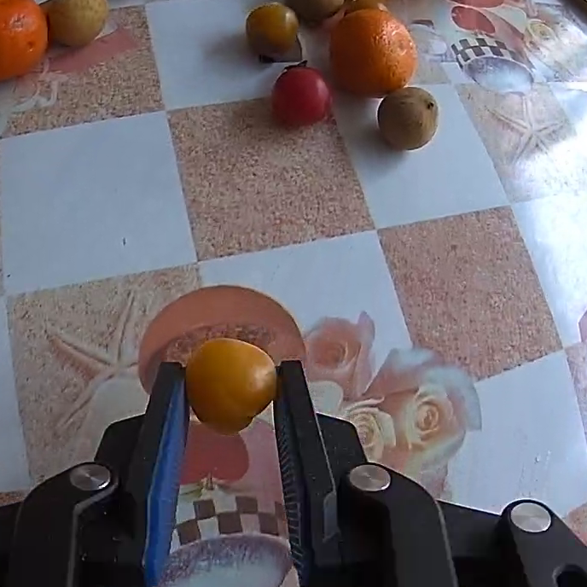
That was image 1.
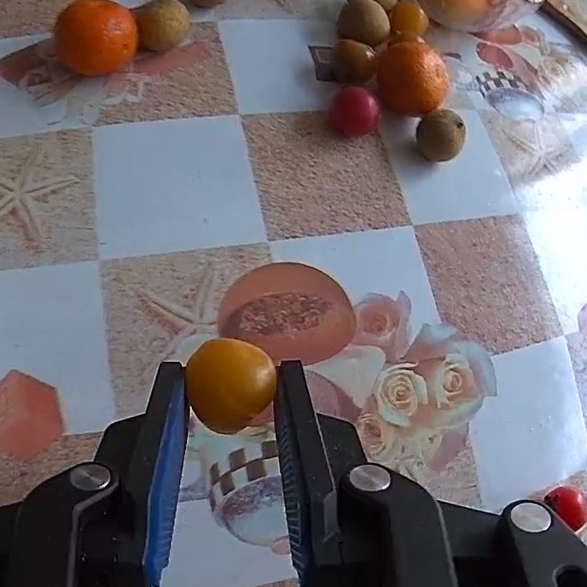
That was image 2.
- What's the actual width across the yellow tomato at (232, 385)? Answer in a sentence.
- The width of the yellow tomato at (232, 385) is 0.8 in.
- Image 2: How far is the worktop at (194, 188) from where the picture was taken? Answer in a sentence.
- The worktop at (194, 188) has a depth from the camera of 8.5 in.
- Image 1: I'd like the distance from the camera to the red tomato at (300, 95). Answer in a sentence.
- The distance between the lens and the red tomato at (300, 95) is 7.4 in.
